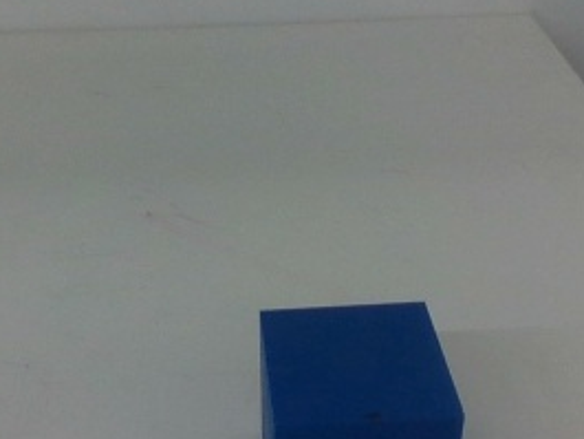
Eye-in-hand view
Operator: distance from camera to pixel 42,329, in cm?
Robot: I'd say 36.8 centimeters.
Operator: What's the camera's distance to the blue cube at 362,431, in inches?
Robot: About 10.3 inches.
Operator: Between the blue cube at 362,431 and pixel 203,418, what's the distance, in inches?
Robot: My estimate is 3.3 inches.
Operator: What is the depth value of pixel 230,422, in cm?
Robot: Roughly 32.9 centimeters from the viewpoint.
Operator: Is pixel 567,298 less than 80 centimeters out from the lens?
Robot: yes
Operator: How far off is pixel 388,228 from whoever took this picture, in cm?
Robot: About 43.3 centimeters.
